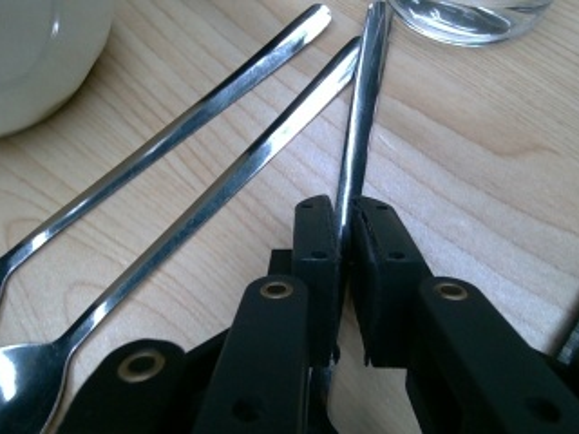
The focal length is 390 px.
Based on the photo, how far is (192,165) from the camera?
0.125 meters

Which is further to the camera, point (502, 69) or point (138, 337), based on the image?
point (502, 69)

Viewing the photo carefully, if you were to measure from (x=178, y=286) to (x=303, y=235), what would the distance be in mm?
47

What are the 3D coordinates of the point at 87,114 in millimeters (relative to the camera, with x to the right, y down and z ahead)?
(-67, -34, 134)

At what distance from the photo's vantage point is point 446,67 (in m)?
0.134

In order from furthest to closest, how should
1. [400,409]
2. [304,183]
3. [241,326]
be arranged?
[304,183] > [400,409] > [241,326]

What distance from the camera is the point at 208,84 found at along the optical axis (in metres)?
0.136

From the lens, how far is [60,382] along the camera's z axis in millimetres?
101

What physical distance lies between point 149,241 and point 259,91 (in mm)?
61

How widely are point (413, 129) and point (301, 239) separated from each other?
2.63 inches

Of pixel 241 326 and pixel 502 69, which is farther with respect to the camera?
pixel 502 69

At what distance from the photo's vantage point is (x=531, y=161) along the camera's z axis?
0.390 ft

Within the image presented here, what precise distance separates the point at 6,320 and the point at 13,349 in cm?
1.0

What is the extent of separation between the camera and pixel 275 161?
0.406ft

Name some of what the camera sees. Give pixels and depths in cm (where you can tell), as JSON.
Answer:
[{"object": "glass", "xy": [469, 13]}, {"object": "utensil", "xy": [360, 109], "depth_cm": 12.8}]

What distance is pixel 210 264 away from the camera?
113 mm

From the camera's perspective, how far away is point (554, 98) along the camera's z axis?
0.415 ft

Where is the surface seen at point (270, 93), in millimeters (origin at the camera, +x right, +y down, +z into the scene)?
(-6, -42, 134)
